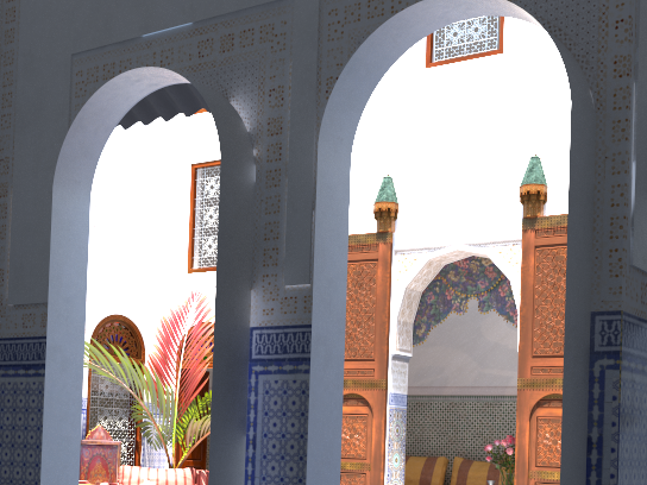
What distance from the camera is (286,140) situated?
2.88 metres

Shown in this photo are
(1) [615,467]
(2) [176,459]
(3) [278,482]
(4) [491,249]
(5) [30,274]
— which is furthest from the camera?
(2) [176,459]

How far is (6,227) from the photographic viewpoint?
3497 millimetres

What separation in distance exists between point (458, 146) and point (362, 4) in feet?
17.1

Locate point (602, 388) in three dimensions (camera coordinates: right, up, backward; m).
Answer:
(0.61, -0.32, -2.25)

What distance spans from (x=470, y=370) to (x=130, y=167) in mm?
3730

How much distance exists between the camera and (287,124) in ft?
9.47

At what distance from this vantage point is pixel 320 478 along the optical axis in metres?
2.52

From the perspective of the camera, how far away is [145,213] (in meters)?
9.17

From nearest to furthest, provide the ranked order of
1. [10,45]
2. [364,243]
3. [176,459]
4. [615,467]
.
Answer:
[615,467]
[10,45]
[364,243]
[176,459]

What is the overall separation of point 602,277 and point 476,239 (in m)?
5.42

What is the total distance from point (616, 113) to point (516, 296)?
518 cm

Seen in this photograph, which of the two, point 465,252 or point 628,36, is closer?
point 628,36

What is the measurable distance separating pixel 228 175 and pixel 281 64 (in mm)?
346

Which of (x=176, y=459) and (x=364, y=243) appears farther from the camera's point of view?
(x=176, y=459)

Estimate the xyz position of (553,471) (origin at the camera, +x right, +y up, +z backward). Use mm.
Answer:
(1579, -1555, -6972)

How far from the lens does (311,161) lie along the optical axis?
2.81m

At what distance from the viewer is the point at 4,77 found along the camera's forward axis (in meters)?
3.62

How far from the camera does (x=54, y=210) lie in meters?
3.16

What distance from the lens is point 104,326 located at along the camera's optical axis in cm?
866

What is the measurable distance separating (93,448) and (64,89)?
5.38 meters

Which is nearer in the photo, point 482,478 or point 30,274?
point 30,274

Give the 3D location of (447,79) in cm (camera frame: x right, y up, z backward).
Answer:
(93, 120, -811)
